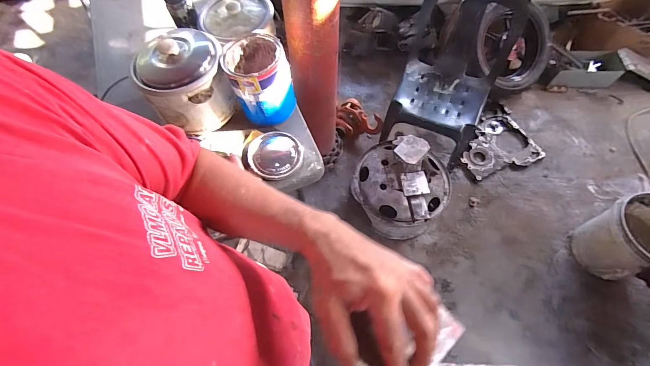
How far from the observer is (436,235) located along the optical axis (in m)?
1.585

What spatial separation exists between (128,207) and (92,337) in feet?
0.304

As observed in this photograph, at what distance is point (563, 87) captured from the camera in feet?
6.928

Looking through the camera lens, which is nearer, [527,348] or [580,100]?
[527,348]

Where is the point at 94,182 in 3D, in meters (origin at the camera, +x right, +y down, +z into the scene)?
(-0.162, 0.000, 0.226)

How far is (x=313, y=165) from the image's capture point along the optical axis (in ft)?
3.020

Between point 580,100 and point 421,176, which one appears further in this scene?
point 580,100

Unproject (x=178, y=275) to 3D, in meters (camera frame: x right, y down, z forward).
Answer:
(-0.115, 0.073, 0.253)

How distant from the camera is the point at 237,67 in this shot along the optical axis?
973mm

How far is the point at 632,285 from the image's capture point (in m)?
1.549

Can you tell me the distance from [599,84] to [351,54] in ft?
5.432

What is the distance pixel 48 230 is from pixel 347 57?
220.0 cm

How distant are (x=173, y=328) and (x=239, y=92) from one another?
76.9cm

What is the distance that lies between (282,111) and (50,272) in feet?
2.753

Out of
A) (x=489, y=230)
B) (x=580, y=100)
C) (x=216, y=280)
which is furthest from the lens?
(x=580, y=100)

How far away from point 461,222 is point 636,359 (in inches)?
36.91

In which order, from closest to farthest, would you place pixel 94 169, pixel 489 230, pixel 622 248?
1. pixel 94 169
2. pixel 622 248
3. pixel 489 230

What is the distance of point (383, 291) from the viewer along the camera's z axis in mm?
287

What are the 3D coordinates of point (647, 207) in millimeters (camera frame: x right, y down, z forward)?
(1459, 113, 1453)

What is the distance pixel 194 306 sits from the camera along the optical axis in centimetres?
25.8

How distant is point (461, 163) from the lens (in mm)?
1766

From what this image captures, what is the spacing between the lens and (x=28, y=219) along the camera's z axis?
0.179 meters
